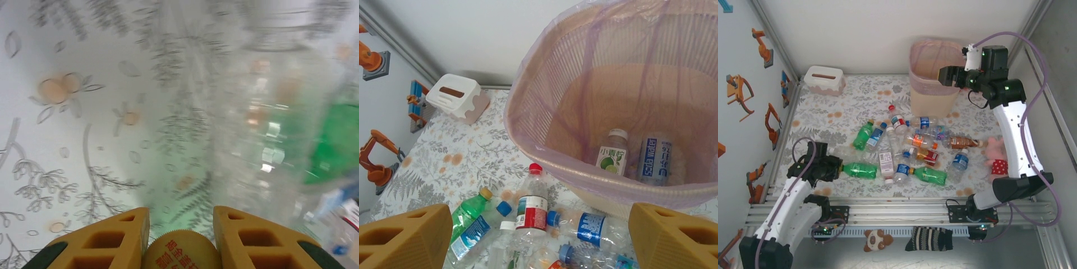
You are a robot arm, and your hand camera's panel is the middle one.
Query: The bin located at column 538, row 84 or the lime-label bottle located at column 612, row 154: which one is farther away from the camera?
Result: lime-label bottle
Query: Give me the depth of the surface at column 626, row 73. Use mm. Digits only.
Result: 380
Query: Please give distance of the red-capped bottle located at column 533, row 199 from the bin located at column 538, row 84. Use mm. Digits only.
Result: 250
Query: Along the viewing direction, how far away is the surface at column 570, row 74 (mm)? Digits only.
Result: 366
